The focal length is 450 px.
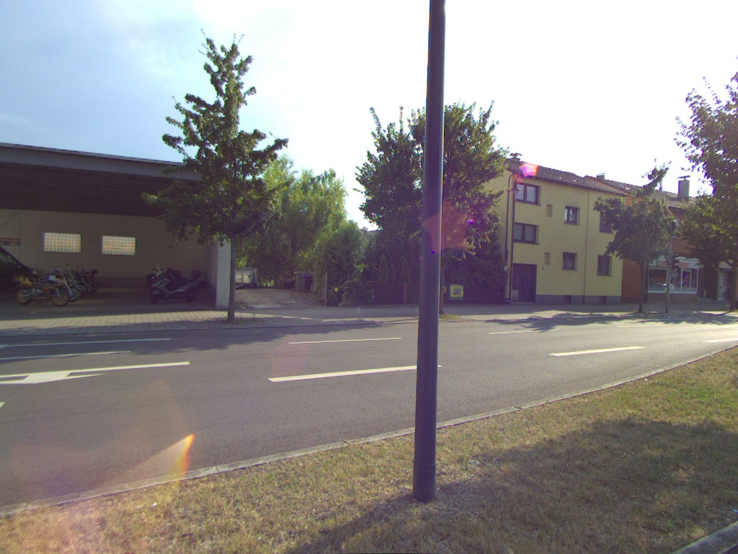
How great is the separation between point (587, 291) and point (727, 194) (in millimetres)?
24420

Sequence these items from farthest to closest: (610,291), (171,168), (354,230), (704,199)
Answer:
(610,291)
(354,230)
(171,168)
(704,199)

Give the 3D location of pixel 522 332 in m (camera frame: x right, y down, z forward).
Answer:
(4.32, 1.50, 12.55)

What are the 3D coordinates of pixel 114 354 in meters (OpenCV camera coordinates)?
(-4.54, 1.33, 8.36)

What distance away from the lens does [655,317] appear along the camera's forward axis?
18933 millimetres

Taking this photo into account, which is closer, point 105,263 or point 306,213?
point 306,213

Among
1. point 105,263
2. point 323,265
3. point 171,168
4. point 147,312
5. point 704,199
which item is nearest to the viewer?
point 704,199

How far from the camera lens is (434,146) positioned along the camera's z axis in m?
2.65

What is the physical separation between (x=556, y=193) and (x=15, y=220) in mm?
34578

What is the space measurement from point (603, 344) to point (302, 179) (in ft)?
80.7

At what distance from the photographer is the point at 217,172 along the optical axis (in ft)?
46.7

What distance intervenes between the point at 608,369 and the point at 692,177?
343cm

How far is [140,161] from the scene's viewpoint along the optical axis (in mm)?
16420

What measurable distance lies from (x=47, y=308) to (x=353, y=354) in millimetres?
12410

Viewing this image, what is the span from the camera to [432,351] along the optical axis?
9163 millimetres

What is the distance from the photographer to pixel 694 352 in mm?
8505

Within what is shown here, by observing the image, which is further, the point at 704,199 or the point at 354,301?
the point at 354,301

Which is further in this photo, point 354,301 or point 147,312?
point 354,301

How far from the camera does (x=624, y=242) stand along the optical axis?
2325 cm

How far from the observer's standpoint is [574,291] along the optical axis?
28.1m

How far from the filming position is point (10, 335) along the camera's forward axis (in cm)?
1040

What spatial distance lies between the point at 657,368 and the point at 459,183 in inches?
462

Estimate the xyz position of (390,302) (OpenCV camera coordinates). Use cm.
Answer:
(102, 116, 2140)
